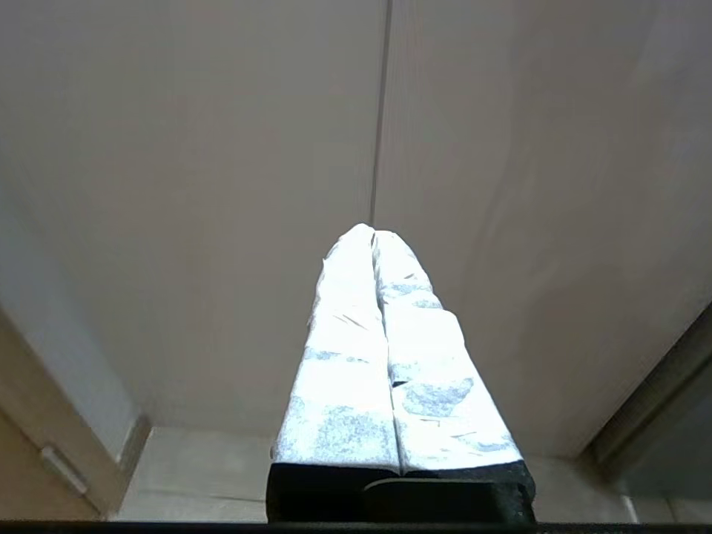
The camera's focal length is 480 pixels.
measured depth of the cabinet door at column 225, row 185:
55.3 cm
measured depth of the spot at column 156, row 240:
61.5 cm
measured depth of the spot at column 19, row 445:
56.9 cm
